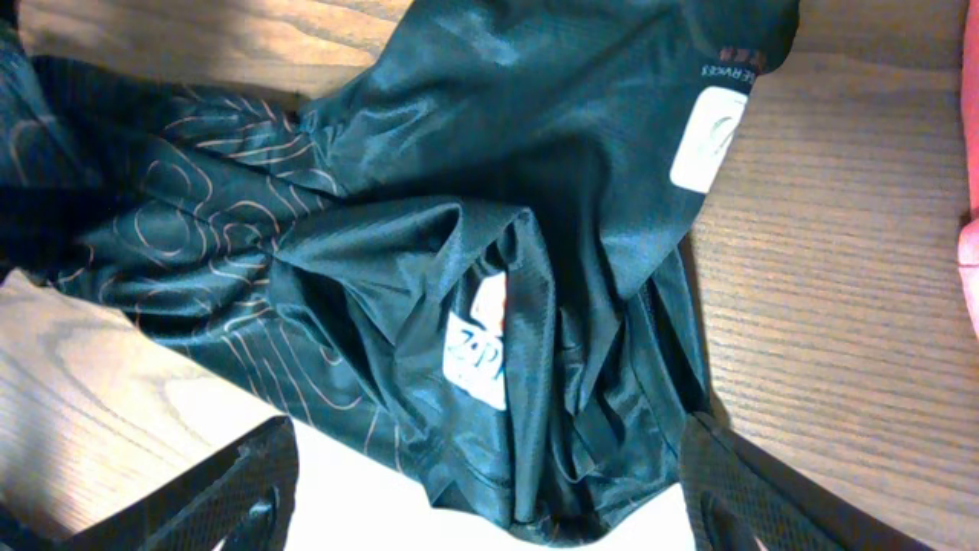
Compared with the fingertips, the cloth at 392,250 sits off to the side by 0.04 meters to the left.
In this image, the depth of the cloth at 392,250 is roughly 0.22 meters.
